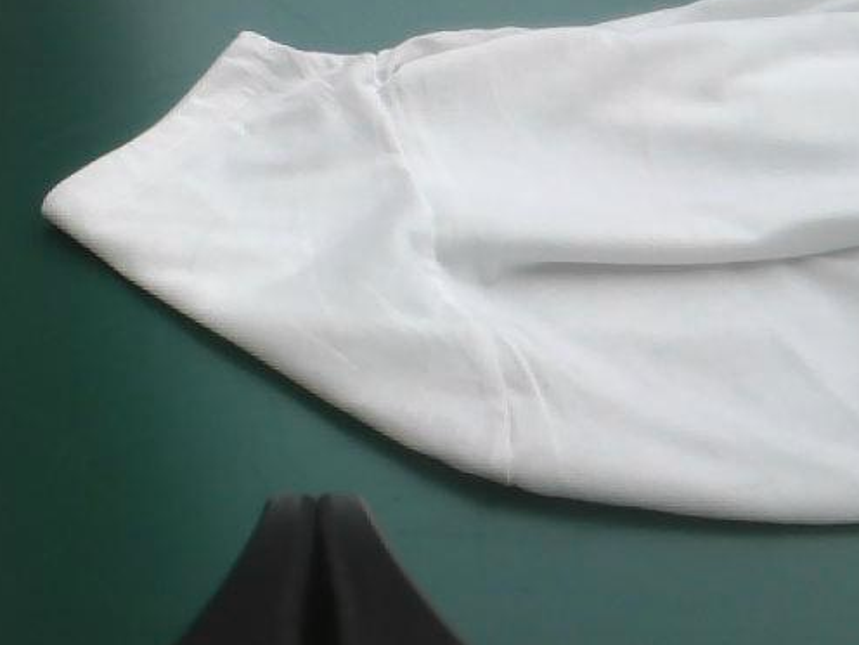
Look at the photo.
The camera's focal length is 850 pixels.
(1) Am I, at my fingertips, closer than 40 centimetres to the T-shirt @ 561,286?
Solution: yes
